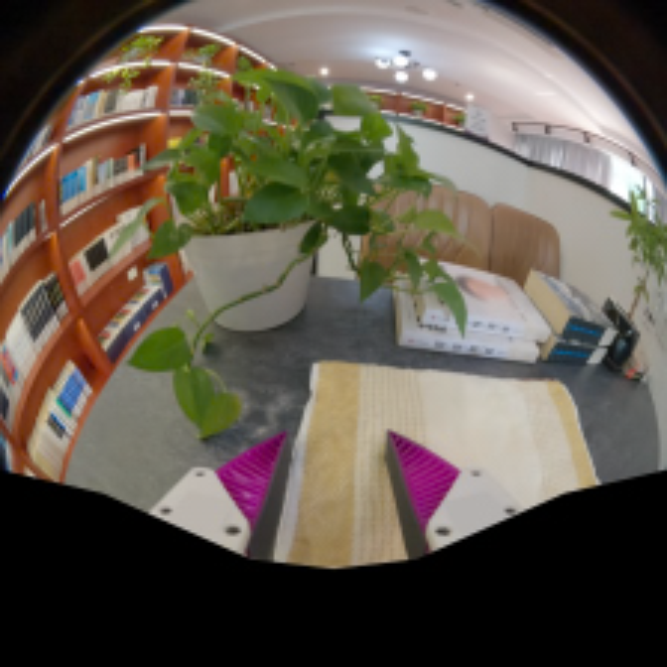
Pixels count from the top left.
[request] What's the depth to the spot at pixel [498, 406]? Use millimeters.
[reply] 220 millimeters
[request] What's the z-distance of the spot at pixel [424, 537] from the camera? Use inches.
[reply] 2.4 inches
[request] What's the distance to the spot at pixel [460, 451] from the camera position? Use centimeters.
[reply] 18.6 centimeters
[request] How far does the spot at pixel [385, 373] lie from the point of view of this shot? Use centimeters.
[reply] 25.2 centimeters
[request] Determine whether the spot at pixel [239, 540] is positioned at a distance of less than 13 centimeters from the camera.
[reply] yes
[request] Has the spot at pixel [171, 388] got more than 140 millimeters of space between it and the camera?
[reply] yes
